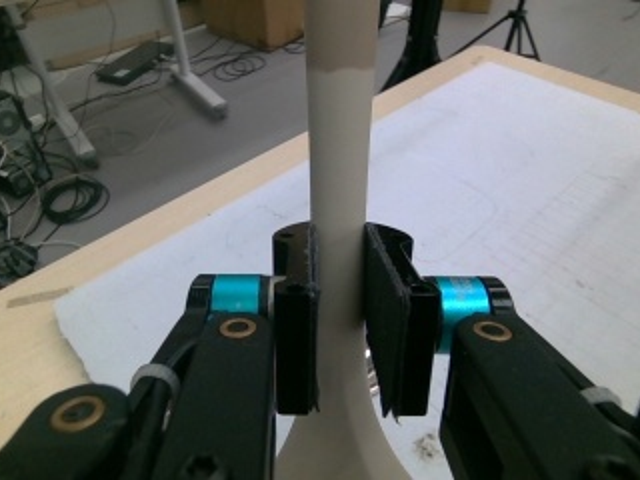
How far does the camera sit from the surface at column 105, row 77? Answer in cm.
206.0 centimeters.
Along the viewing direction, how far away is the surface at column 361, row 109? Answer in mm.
93 millimeters.
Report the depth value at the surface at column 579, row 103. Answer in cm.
69.0 centimeters.
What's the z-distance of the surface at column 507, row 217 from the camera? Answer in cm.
51.3 centimeters.
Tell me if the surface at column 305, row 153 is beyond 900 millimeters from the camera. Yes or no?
No.
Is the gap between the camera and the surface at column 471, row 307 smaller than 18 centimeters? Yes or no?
Yes.
